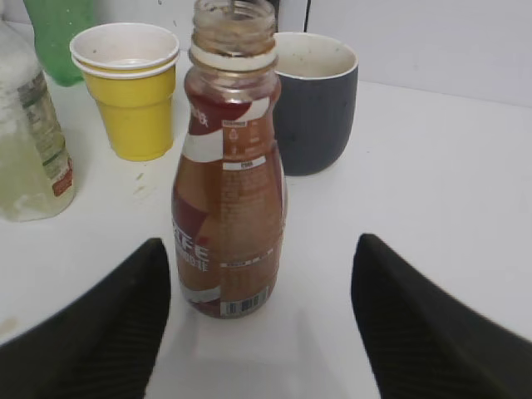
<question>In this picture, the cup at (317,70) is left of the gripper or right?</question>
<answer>For the cup at (317,70), it's right.</answer>
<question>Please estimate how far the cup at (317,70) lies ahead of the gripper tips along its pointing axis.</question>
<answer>236 mm along the approach axis.</answer>
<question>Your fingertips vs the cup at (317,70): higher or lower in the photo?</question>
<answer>In the photo, the fingertips appear lower than the cup at (317,70).</answer>
